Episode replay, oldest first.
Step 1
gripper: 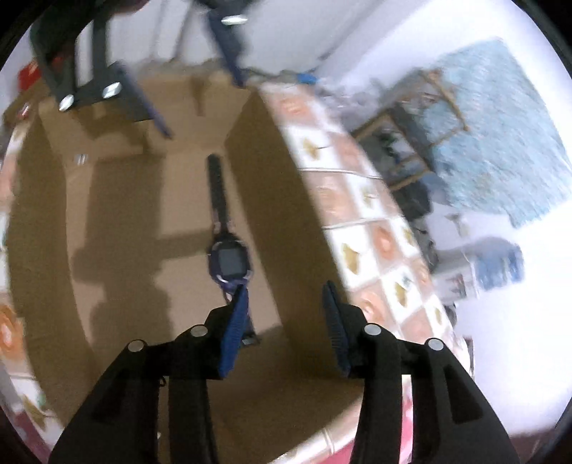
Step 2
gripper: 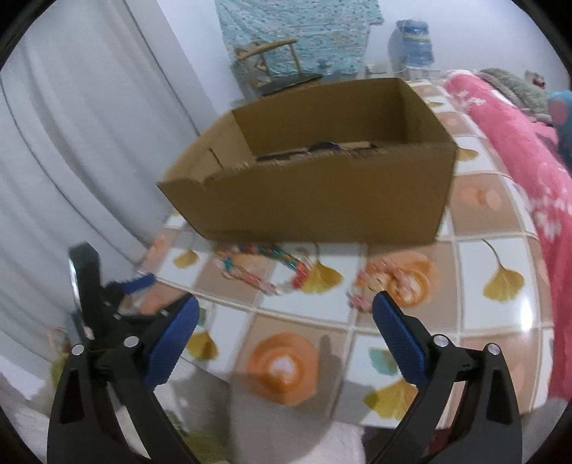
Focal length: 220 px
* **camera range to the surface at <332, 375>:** 15.8 cm
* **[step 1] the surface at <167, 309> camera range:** 19.3 cm
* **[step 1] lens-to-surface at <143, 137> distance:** 19.2 cm
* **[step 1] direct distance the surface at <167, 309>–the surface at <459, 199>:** 173.8 cm
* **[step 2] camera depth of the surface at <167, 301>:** 27.7 cm
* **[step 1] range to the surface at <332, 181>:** 37.5 cm
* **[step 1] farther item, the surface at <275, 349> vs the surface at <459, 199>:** The surface at <459, 199>
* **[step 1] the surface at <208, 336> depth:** 7.1 cm
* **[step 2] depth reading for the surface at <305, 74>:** 121.5 cm
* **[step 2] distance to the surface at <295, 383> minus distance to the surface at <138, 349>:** 10.5 cm
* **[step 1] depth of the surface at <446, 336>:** 39.0 cm
